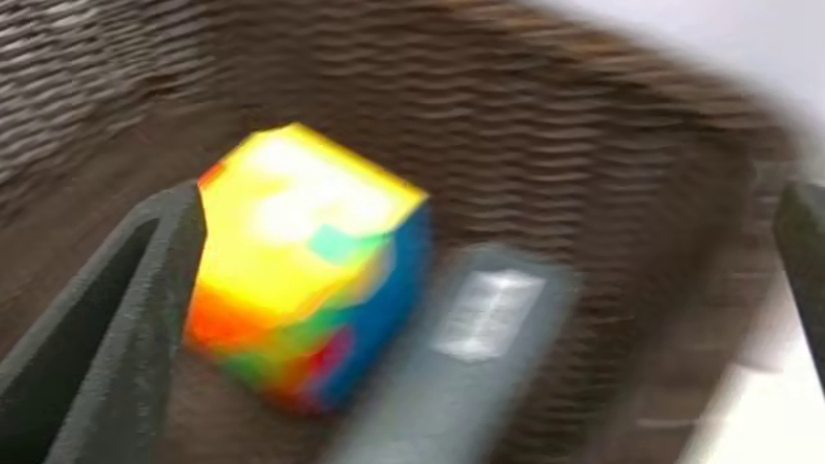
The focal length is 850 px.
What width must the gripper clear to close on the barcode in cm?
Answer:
2.2 centimetres
